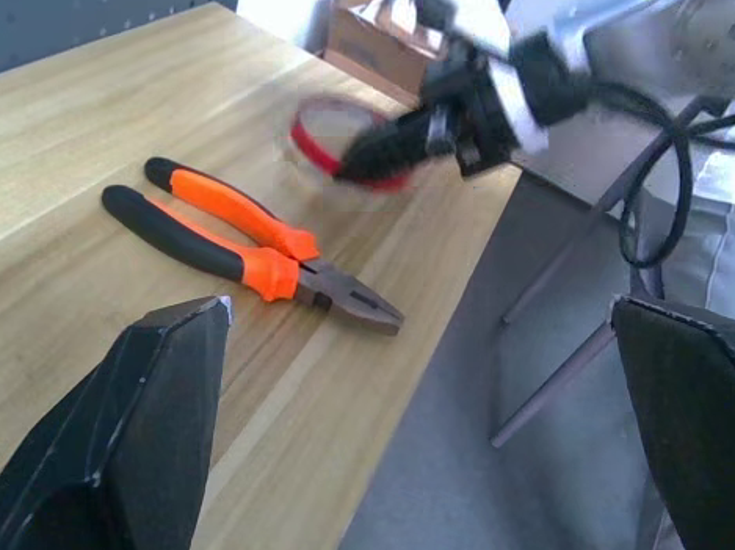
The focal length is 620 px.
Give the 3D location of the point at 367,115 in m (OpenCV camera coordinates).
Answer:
(0.000, -0.118, 0.455)

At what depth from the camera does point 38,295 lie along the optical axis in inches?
10.06

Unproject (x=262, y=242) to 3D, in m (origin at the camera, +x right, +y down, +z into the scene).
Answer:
(-0.053, -0.017, 0.312)

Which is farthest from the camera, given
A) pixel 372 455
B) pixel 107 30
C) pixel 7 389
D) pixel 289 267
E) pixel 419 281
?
pixel 107 30

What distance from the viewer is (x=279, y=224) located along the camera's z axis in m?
0.309

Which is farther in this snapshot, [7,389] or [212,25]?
[212,25]

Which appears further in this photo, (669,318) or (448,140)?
(448,140)

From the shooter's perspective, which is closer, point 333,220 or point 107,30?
point 333,220

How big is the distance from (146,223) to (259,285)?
6.0cm

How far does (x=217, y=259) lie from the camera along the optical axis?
0.284m

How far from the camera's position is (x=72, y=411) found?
0.068 meters

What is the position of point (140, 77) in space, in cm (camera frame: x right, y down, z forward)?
(-14.7, -12.8, 39.5)

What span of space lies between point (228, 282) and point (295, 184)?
0.096 meters

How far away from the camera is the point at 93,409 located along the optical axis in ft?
0.223

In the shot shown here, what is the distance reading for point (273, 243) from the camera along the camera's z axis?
307 mm

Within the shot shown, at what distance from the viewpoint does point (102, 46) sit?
1.335ft

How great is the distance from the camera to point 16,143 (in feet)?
1.032

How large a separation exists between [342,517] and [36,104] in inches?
10.98

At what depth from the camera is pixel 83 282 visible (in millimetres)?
268

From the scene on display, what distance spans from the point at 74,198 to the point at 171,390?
0.259 metres

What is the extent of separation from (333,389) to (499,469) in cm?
89.1

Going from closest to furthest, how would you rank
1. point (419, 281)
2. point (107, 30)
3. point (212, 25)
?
point (419, 281) < point (107, 30) < point (212, 25)

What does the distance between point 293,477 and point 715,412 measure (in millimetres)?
189
